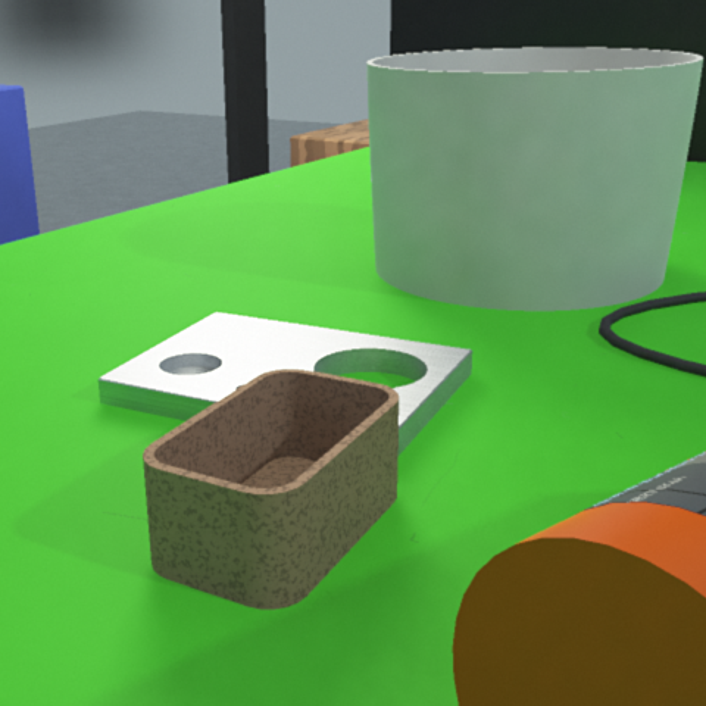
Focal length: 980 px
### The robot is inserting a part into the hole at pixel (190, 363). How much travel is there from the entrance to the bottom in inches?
0.2

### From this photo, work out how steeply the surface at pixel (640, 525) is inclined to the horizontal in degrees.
13

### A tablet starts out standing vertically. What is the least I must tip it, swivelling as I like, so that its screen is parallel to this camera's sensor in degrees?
21

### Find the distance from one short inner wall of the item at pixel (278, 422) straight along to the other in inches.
2.4

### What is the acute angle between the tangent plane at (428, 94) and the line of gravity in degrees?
2

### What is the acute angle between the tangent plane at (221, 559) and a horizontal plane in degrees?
90

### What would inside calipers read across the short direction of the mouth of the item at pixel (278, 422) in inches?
1.4

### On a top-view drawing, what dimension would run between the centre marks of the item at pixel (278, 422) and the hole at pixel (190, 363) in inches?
3.8

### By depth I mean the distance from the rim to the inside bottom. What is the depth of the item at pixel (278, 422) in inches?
1.0

